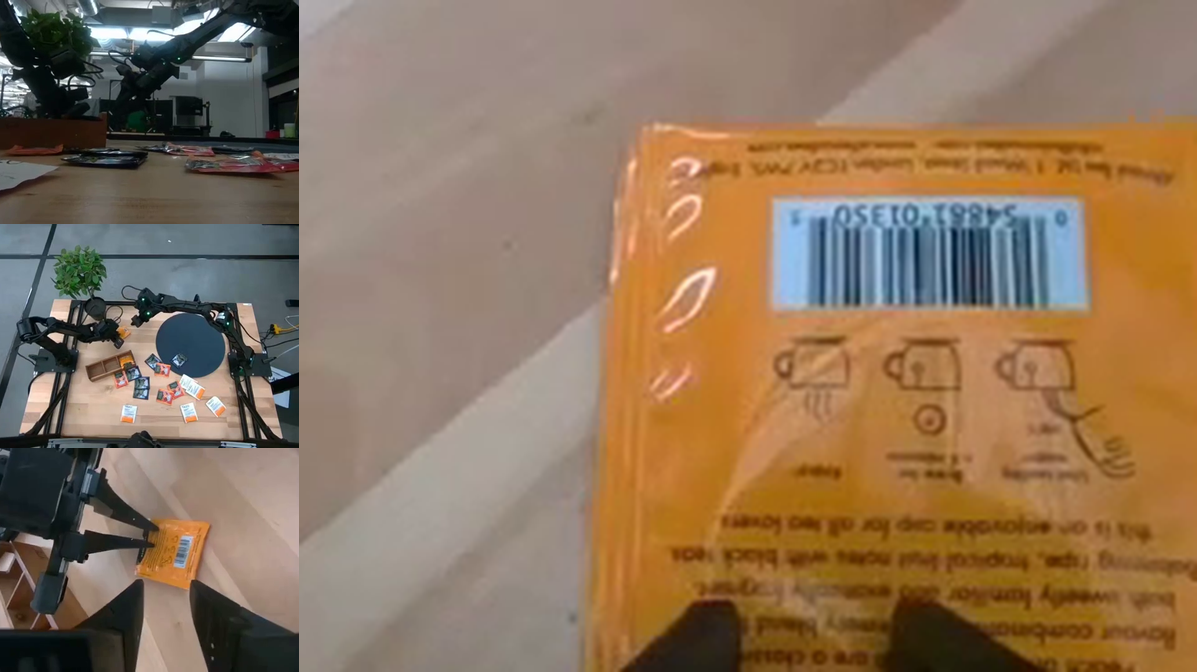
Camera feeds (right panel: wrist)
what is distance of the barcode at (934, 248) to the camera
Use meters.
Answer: about 0.104 meters
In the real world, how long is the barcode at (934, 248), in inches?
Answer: about 1.1 inches
